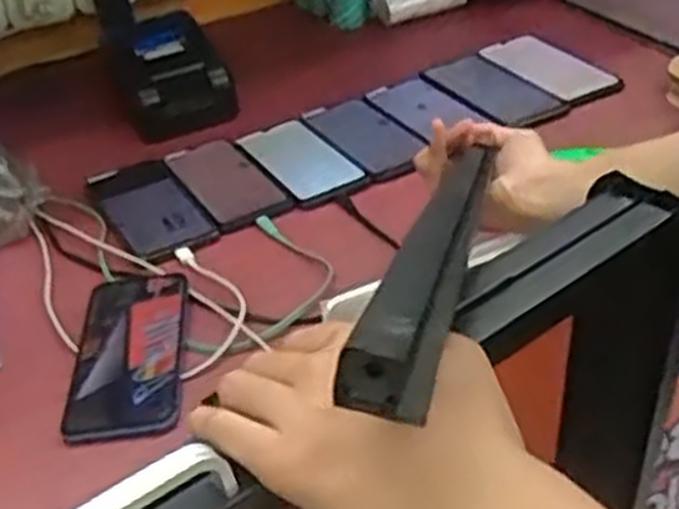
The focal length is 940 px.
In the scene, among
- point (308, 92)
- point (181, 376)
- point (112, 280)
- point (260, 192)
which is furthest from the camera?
point (308, 92)

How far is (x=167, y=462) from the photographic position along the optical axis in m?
0.294

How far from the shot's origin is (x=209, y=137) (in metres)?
0.991

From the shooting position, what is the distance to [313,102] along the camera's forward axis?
1055 mm

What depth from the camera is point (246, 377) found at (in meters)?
0.335

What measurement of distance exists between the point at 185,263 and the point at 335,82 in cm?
39.3

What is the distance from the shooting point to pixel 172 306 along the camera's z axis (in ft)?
2.402

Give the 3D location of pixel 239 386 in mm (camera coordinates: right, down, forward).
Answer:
(-36, 47, 333)

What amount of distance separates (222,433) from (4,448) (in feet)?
1.217

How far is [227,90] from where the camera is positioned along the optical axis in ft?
3.325

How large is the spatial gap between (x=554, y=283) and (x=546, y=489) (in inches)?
4.71

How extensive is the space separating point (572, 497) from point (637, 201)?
0.624 feet

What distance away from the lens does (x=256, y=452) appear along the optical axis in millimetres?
307

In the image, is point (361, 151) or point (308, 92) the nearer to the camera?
point (361, 151)

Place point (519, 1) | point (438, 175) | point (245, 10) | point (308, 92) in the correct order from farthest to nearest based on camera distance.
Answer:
point (245, 10)
point (519, 1)
point (308, 92)
point (438, 175)

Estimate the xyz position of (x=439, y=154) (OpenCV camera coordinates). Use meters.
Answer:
(0.064, -0.064, 0.603)

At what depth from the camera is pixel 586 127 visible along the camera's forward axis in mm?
957

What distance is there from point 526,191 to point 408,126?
0.400 m

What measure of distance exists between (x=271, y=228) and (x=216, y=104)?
0.226 meters

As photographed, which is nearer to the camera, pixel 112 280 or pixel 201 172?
pixel 112 280

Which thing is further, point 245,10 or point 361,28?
point 245,10

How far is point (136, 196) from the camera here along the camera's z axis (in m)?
0.870

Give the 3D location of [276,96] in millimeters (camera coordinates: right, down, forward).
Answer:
(-72, -179, 1067)
